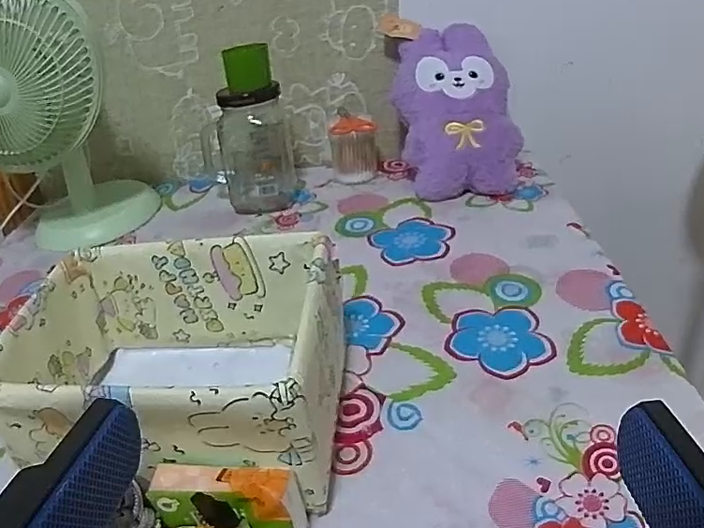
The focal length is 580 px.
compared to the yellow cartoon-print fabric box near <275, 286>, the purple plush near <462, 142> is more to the right in this shot.
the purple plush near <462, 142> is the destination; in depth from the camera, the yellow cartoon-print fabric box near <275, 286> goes farther
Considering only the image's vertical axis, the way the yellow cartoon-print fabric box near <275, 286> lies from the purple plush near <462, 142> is down.
